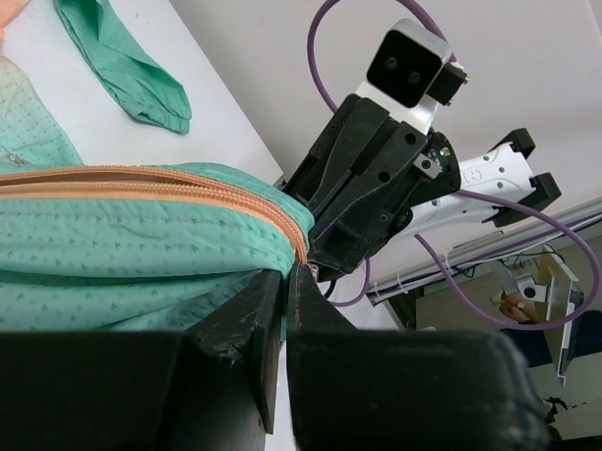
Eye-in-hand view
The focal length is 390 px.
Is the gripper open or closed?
Closed, or nearly so

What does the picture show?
A gripper is at the edge of a green garment with an orange zipper on a white table, with another robot arm and a purple cable nearby.

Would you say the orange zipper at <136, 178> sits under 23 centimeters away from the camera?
Yes

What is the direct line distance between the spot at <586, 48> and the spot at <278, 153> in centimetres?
55.0 centimeters

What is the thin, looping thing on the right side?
A purple cable

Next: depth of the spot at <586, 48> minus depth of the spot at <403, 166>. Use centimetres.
35.7 centimeters

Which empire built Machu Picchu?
The Inca Empire built Machu Picchu.

